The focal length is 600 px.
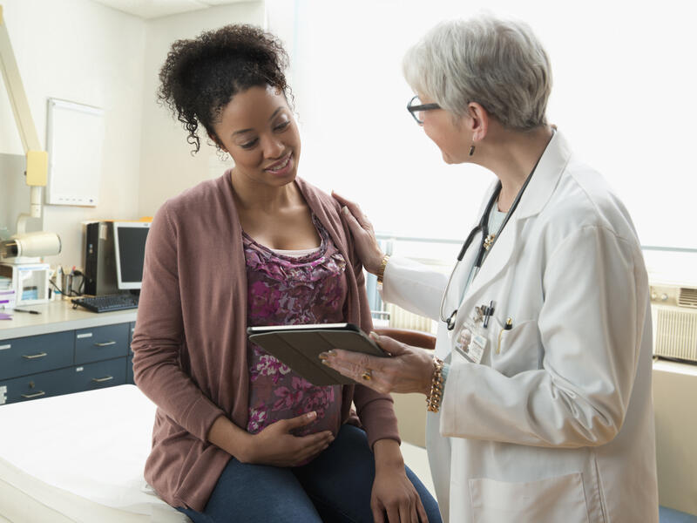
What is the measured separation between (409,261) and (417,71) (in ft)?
2.15

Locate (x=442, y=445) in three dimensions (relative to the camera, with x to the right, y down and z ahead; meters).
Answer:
(0.19, 0.38, 1.23)

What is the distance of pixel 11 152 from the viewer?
122 inches

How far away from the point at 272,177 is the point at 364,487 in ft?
2.31

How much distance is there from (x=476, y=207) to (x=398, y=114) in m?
0.67

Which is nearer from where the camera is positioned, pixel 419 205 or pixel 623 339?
pixel 623 339

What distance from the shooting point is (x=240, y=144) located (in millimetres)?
1282

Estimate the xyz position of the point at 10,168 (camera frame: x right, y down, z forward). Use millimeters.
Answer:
(-1751, -480, 3084)

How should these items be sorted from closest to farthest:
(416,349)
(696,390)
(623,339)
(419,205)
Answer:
(623,339) → (416,349) → (696,390) → (419,205)

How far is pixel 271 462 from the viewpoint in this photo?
1188mm

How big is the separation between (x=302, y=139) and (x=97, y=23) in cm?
141

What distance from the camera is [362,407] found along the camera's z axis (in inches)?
56.9

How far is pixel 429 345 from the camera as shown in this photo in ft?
7.34

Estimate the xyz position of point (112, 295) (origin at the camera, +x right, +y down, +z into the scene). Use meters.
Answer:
(-1.28, 0.19, 3.24)

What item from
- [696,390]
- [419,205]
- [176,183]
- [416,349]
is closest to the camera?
[416,349]

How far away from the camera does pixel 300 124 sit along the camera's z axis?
337 cm

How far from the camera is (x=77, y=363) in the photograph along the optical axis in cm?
278

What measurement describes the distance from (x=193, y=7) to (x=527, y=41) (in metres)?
3.02

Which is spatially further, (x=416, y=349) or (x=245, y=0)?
(x=245, y=0)

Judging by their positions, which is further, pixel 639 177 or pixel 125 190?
pixel 125 190

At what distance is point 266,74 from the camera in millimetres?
1302

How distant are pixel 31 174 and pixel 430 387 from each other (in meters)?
2.66

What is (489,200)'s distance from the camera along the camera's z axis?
135 centimetres
